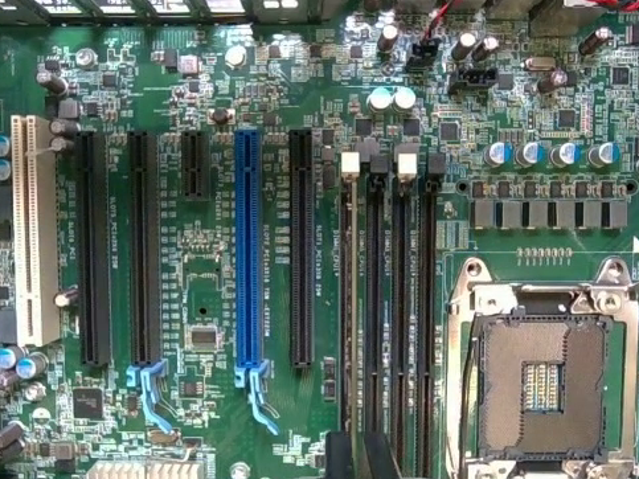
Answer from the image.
Depth of the empty processor socket at pixel (x=547, y=380) from the viewer (centimeters)?
Answer: 20.7 centimetres
Depth of point (x=499, y=158) from the viewer (centimeters)?
Answer: 19.8 centimetres
Depth of point (x=312, y=32) from the viewer (centimeters)?
Answer: 20.5 centimetres
Depth of point (x=99, y=143) from the viewer (centimeters)?
Answer: 20.2 centimetres
Depth of point (x=352, y=233) from the viewer (centimeters)?
Answer: 20.0 centimetres
Depth of point (x=163, y=193) from the viewer (centimeters)?
Answer: 20.7 centimetres
How far back from the lens is point (x=53, y=20) (centimeters)?
Answer: 20.3 centimetres
